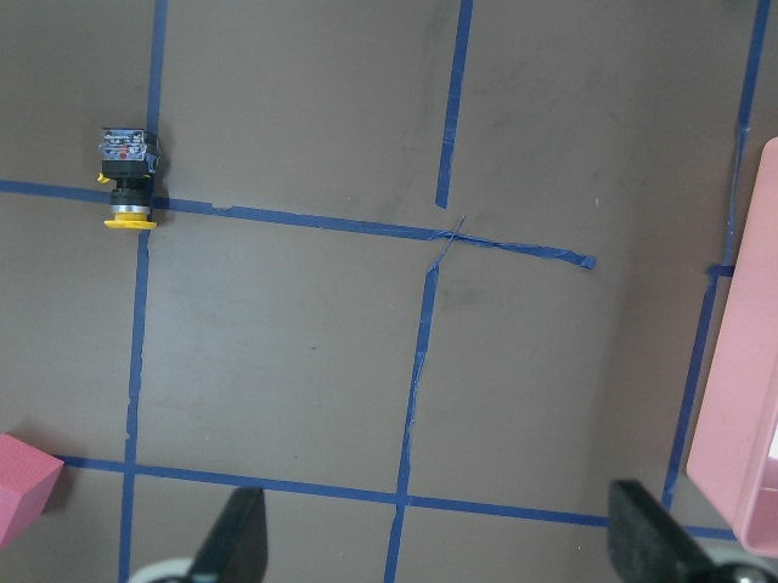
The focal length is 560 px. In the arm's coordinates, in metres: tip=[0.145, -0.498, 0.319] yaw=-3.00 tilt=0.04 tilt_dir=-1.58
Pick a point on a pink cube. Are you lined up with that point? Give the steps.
Pink cube: pixel (28, 470)
Spot straight below the gripper: (406, 335)
Error right in the picture ≈ -0.317 m
Error up in the picture ≈ -0.104 m
Picture right, in the arm's axes = (cos(yaw), sin(yaw)) = (cos(-3.00), sin(-3.00)) = (-0.990, -0.141)
Picture up, in the arm's axes = (-sin(yaw), cos(yaw)) = (0.141, -0.990)
Move = error right * picture right + error up * picture up = -0.317 * (-0.990, -0.141) + (-0.104) * (0.141, -0.990) = (0.299, 0.148) m
New position = tip + move = (0.145, -0.498) + (0.299, 0.148) = (0.444, -0.350) m
Distance to move = sqrt(0.299^2 + 0.148^2) = 0.334 m
Lined up (within 0.02 m)? 0.334 >= 0.02, so no
